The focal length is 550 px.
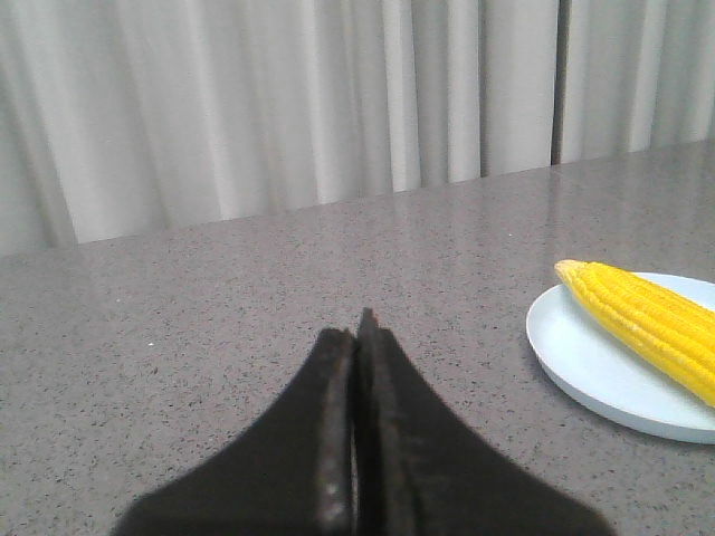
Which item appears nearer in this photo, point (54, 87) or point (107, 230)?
point (54, 87)

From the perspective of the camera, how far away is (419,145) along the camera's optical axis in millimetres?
774

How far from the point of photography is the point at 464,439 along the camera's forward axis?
0.08 meters

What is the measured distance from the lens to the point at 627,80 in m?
0.81

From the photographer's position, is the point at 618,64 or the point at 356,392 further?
the point at 618,64

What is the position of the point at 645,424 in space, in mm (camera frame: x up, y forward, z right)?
(-105, 319, 165)

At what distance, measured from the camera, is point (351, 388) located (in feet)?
0.33

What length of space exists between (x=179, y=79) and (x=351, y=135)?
0.747 feet

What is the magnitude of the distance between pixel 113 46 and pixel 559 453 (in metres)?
0.63

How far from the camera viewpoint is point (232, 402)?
38.8cm

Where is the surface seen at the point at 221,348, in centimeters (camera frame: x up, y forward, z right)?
(-8.7, 45.2, -11.2)

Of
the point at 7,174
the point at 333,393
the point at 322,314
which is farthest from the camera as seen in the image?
the point at 7,174

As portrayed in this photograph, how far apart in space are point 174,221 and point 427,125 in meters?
0.37

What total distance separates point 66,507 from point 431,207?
51.3 centimetres

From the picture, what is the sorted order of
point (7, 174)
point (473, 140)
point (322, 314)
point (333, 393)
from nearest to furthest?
point (333, 393) < point (322, 314) < point (7, 174) < point (473, 140)

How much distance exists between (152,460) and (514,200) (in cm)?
52.1

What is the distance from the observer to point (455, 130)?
77.3cm

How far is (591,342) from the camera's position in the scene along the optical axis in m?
0.41

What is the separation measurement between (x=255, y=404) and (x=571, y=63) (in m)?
0.65

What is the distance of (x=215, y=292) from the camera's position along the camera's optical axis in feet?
1.79

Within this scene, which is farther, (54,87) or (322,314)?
(54,87)

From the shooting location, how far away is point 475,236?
612 mm

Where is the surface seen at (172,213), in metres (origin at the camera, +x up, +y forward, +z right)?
(0.040, 0.740, -0.250)
